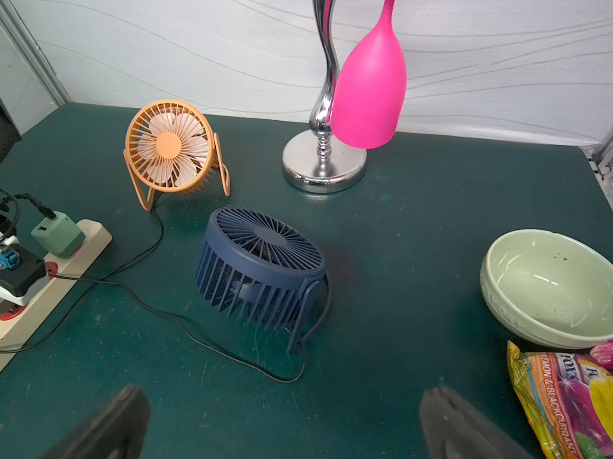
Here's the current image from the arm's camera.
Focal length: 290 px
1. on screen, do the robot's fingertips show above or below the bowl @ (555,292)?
Below
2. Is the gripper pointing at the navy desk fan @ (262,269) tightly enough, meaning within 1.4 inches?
Nope
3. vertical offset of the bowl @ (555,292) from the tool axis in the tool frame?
4.0 inches down
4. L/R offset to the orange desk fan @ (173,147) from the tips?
6.4 inches to the left
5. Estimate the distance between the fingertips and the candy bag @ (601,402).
11.1 inches
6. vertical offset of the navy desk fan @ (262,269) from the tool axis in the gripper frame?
1.8 inches down
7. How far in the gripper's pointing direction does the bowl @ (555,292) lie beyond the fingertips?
7.8 inches
